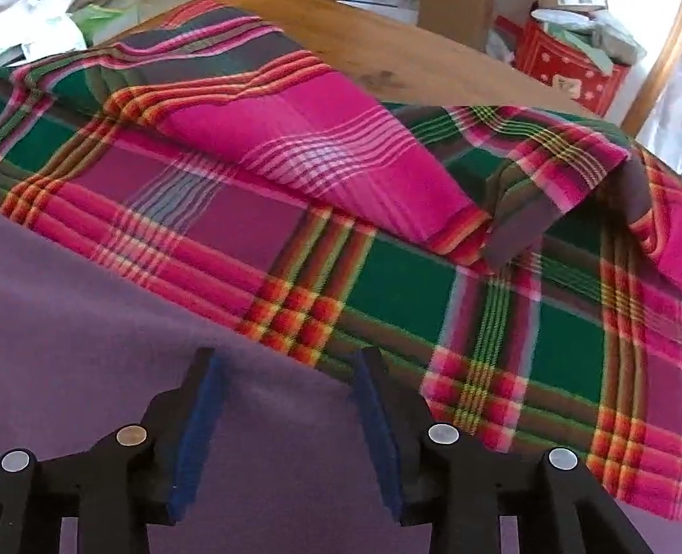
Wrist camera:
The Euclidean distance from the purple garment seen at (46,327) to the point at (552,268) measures 21 centimeters.
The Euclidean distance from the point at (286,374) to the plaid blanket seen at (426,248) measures 8 centimeters.
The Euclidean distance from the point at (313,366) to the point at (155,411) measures 6 centimeters.
